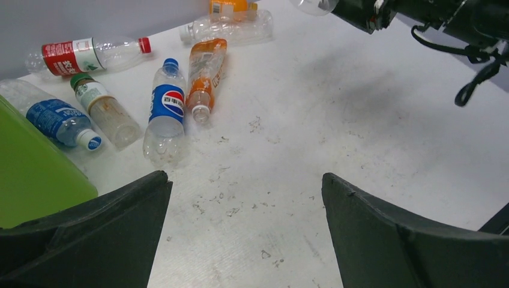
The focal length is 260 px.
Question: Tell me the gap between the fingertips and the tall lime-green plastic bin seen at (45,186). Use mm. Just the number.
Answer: 290

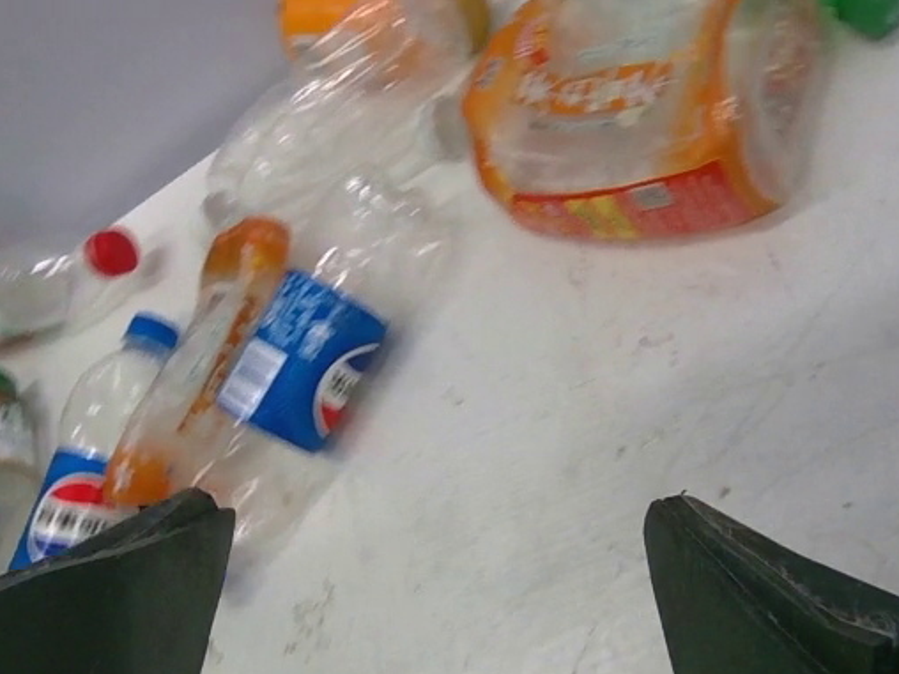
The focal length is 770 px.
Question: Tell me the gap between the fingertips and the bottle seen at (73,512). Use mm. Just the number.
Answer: 335

